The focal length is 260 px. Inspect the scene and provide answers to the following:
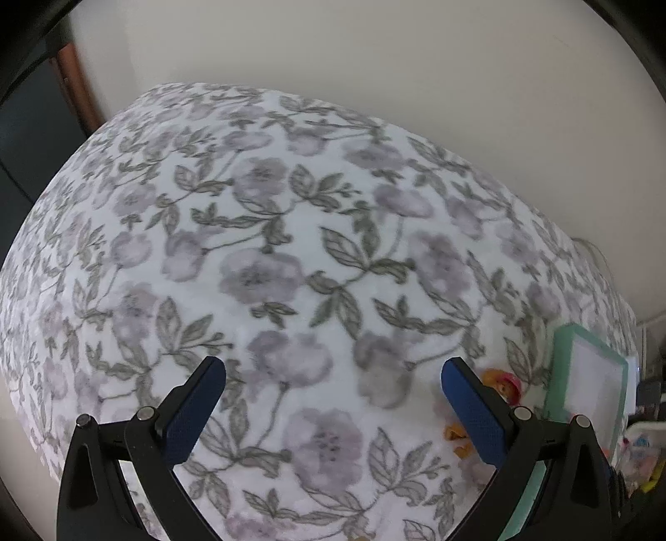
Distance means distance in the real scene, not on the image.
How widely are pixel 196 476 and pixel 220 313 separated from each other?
0.481 feet

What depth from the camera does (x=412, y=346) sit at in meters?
0.203

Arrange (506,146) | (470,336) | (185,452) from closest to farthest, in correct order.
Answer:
(185,452), (470,336), (506,146)

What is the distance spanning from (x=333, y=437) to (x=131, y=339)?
0.199 m

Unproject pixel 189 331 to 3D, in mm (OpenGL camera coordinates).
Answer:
(-121, -38, -191)

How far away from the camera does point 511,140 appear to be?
0.254 metres

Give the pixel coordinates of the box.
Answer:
(591, 387)

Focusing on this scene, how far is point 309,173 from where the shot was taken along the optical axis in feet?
0.862

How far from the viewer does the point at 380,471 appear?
0.536 feet

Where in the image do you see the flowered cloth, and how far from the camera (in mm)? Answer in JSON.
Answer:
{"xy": [291, 250], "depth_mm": 227}

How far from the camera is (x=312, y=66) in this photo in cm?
29.5

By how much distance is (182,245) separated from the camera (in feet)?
0.720

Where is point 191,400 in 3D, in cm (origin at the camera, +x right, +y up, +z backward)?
(-5.0, -4.1, -7.5)

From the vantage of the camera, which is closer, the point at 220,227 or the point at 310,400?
the point at 310,400

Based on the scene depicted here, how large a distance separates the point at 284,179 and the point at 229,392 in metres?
0.215

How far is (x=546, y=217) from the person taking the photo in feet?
1.009

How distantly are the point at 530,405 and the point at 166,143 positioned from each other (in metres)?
0.575

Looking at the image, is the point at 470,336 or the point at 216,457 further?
the point at 470,336

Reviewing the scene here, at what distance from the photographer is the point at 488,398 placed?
72 millimetres
